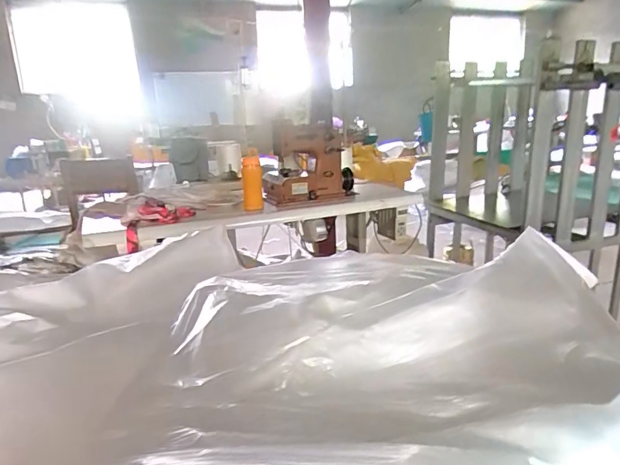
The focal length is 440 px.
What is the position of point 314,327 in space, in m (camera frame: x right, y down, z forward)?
(0.005, 0.103, 0.479)

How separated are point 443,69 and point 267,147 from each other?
3.290ft

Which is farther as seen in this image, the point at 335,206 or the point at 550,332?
the point at 335,206

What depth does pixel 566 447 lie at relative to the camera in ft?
1.143

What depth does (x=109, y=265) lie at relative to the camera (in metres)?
0.710

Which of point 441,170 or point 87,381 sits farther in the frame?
point 441,170

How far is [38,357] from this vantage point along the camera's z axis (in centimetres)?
51.1

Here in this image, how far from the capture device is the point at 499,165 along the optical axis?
2.057m

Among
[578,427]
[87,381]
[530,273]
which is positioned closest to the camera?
[578,427]

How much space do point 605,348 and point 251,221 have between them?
1026 millimetres

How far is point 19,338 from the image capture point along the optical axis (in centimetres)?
54.9

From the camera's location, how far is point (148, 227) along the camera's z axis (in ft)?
4.131

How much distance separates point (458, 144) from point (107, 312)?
5.613 ft

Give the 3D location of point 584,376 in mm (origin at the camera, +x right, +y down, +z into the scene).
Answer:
(311, 163, 497)

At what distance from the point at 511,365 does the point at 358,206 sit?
1128 millimetres

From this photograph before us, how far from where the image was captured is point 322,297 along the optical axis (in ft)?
1.736

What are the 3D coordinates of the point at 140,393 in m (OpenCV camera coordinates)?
(-0.186, 0.176, 0.480)

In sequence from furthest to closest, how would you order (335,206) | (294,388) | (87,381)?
(335,206) > (87,381) > (294,388)

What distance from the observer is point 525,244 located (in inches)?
25.81

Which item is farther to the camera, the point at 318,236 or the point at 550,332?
the point at 318,236

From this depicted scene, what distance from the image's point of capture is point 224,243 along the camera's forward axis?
2.462 ft

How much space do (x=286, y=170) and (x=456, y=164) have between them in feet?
2.805

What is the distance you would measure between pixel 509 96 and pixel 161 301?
1759 mm
